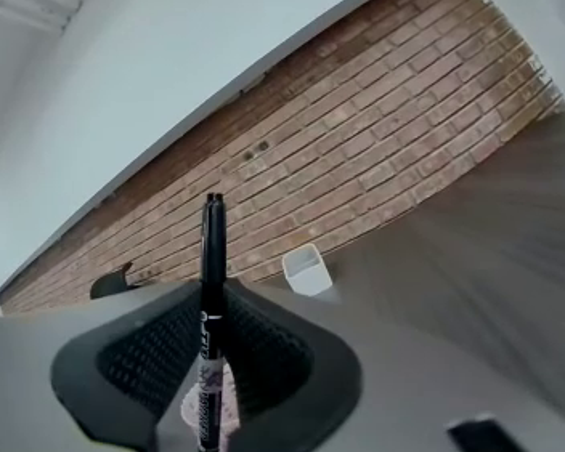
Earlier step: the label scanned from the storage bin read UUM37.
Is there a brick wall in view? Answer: Yes, there is.
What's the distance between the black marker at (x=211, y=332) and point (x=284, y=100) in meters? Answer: Approx. 0.881 m
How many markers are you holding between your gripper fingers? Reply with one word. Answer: One
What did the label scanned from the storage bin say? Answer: It said UUM37.
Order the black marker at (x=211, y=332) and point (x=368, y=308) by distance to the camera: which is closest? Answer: The black marker at (x=211, y=332)
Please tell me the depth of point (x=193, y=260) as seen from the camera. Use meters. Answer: Approx. 1.031 m
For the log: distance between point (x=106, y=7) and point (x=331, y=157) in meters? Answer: Approx. 1.545 m
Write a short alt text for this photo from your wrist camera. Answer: A gripper with black fingers holds a black marker above a grey surface, with a brick wall behind.
